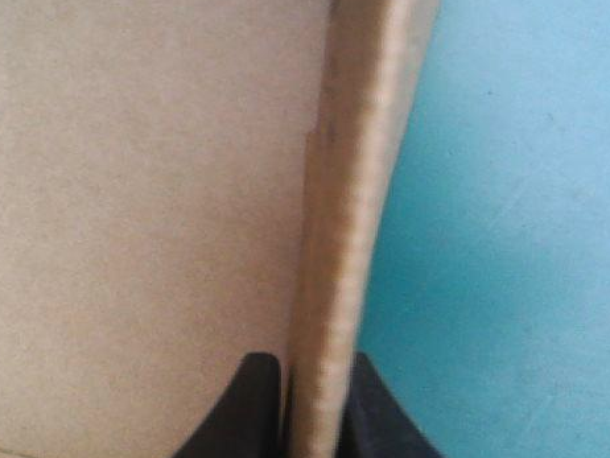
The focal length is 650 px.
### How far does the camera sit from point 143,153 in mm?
It's roughly 166 millimetres from the lens.

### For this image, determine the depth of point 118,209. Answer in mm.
171 millimetres or so.

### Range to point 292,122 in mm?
It's roughly 160 millimetres from the lens.

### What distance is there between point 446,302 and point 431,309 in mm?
About 4 millimetres.

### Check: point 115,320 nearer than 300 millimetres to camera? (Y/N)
Y

